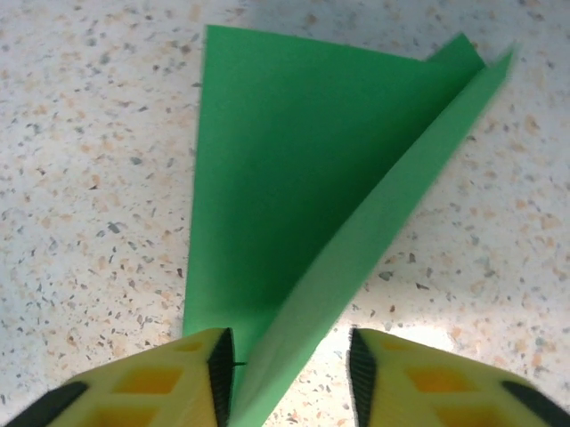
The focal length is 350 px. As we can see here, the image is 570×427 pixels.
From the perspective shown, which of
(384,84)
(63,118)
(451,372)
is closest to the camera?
(451,372)

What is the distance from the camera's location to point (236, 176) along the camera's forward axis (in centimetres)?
11.1

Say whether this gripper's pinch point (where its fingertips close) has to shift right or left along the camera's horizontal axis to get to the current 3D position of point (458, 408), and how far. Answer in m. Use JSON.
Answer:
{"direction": "right", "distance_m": 0.027}

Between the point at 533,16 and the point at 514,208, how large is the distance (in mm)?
54

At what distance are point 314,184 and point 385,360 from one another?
5.6 cm

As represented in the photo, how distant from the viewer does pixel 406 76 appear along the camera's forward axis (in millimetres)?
96

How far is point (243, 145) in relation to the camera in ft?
0.355

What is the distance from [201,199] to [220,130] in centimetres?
2.3

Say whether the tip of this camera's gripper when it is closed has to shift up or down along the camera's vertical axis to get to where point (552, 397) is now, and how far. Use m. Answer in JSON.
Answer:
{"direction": "down", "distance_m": 0.024}

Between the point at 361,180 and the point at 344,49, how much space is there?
0.037 metres

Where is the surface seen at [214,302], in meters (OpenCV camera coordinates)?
(-0.025, 0.029, 0.119)

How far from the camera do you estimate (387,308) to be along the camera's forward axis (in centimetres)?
11.6

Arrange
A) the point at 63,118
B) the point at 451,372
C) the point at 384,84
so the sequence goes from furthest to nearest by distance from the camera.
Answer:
the point at 63,118, the point at 384,84, the point at 451,372

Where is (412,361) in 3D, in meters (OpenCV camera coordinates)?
(0.026, 0.030, 0.071)

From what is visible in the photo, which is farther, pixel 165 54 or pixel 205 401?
pixel 165 54

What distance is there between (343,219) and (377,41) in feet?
0.178

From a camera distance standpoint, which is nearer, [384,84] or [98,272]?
[384,84]

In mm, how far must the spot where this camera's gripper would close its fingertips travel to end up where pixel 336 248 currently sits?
34

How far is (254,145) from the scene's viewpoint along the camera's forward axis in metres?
0.108

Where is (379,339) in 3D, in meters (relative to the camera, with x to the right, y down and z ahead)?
(0.022, 0.029, 0.082)

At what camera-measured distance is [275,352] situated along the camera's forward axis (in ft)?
0.356

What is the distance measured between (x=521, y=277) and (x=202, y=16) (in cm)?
12.9

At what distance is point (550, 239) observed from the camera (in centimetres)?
10.5

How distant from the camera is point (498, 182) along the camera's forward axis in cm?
10.4

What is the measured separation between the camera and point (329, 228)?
0.112m

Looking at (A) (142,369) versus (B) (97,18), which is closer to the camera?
(A) (142,369)

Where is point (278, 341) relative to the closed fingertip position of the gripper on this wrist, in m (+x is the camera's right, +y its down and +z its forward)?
(-0.004, 0.004, 0.017)
